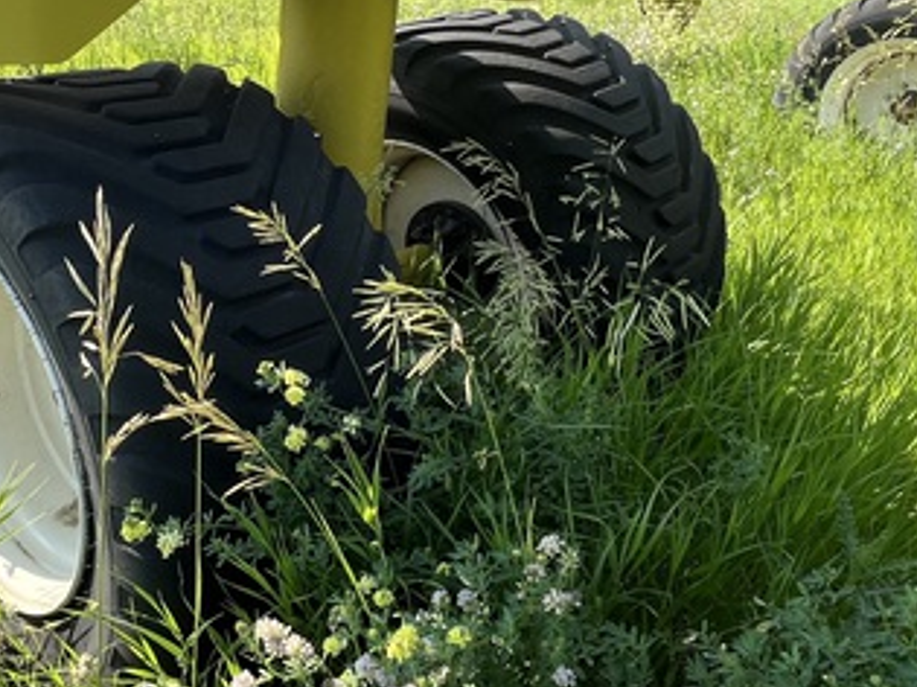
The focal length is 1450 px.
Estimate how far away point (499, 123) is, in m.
2.688
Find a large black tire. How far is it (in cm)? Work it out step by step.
Position in the image: (18, 304)
Edges: (53, 636), (112, 77)
Size in pixels = sqrt((112 - 53)^2 + (636 - 77)^2) = 562 px
True size: about 81.0 cm
Distance = focal length * true size / size in pixels = 1450 * 81.0 / 562 = 209.0 cm
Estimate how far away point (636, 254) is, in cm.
263.4
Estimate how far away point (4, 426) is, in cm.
257.3
